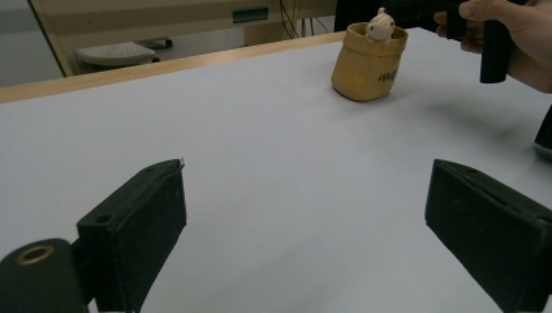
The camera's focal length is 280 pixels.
**Question:** From the camera's point of view, is point (113, 287) or the holder seen at (367, 67) farther away?
A) the holder seen at (367, 67)
B) point (113, 287)
**Answer:** A) the holder seen at (367, 67)

**Question:** I'm trying to tell which is farther from the camera, point (42, 153) or point (518, 123).
A) point (518, 123)
B) point (42, 153)
**Answer:** A) point (518, 123)

**Question:** If you stretched a string from point (113, 287) straight to point (167, 123), how long would it be?
A) 903 millimetres
B) 143 millimetres
C) 488 millimetres
D) 264 millimetres
**Answer:** D) 264 millimetres

**Question:** How far from the bear seen at (380, 24) is point (475, 134)?
A) 318 millimetres
B) 165 millimetres
C) 613 millimetres
D) 1184 millimetres
**Answer:** B) 165 millimetres

**Question:** For this image, determine the depth of the bear seen at (380, 24).
A) 296 millimetres
B) 188 millimetres
C) 467 millimetres
**Answer:** A) 296 millimetres

**Question:** Check whether the distance from the camera to point (340, 144) is below 400 millimetres.
A) No
B) Yes
**Answer:** B) Yes

**Question:** I want to know how far point (167, 123) is from the camera.
A) 86 millimetres
B) 573 millimetres
C) 162 millimetres
D) 305 millimetres
**Answer:** D) 305 millimetres

**Question:** How far away from the viewer does point (465, 278) sit?
A) 187 millimetres
B) 109 millimetres
C) 322 millimetres
**Answer:** A) 187 millimetres

